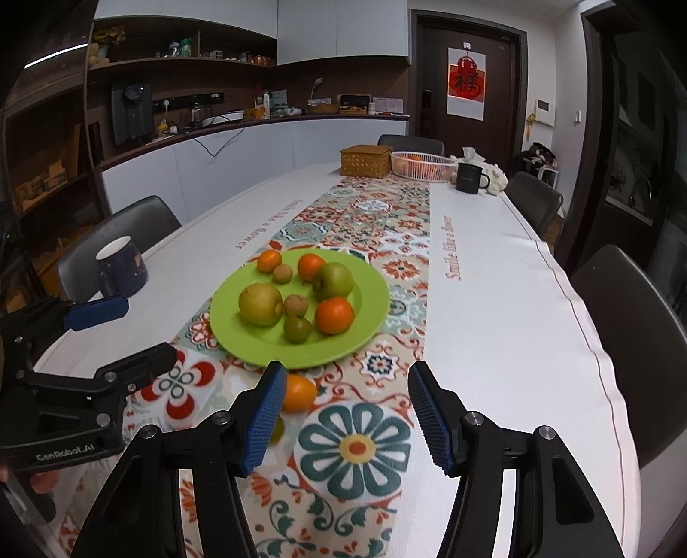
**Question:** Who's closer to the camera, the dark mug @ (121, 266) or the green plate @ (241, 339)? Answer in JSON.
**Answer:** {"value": "green plate"}

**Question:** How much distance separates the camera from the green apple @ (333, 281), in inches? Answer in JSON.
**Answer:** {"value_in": 11.7}

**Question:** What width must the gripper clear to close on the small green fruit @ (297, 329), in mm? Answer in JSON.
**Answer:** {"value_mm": 30}

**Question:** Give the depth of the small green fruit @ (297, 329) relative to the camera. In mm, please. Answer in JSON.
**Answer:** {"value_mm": 263}

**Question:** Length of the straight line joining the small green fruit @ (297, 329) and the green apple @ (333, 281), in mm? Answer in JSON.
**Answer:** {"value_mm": 70}

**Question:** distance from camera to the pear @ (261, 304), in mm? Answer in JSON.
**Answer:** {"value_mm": 269}

